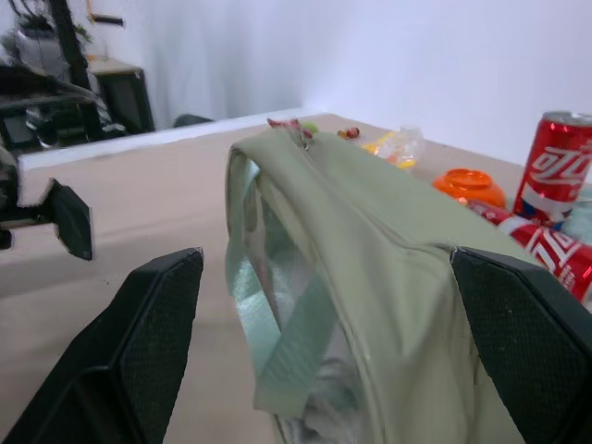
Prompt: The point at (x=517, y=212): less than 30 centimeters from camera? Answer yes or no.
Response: No.

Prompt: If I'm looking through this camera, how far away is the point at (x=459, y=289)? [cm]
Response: About 9.1 centimeters.

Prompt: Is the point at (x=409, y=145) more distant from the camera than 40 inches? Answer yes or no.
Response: No.

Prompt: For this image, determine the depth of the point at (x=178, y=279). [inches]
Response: About 3.2 inches.

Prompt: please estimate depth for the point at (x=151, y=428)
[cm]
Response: About 6.6 centimeters.

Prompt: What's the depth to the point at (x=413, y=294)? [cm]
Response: About 10.2 centimeters.

